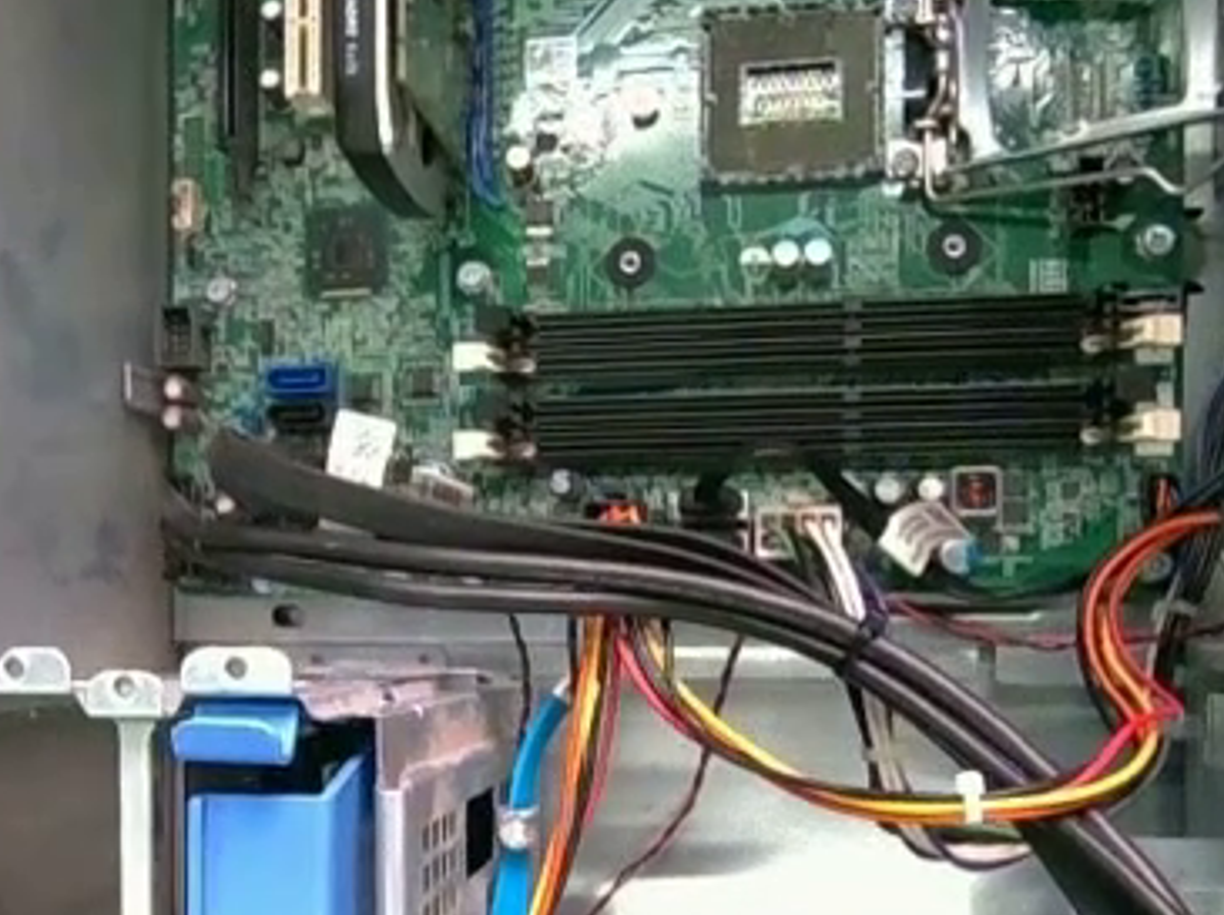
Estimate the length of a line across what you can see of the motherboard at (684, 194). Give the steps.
Physical span ≈ 24.6 cm
Endpoints: (171, 172), (1189, 217)
Span in pixels = √((1189 − 171)² + (217 − 172)²) = 1019 px
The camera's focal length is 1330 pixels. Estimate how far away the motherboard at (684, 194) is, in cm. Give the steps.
Distance = focal length × physical span / span in pixels = 1330 × 24.6 / 1019 = 32.1 cm
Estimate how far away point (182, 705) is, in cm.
19.7
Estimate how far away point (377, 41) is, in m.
0.261
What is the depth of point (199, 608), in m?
0.355
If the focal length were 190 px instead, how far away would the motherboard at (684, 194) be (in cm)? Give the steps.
Distance = focal length × physical span / span in pixels = 190 × 24.6 / 1019 = 4.6 cm
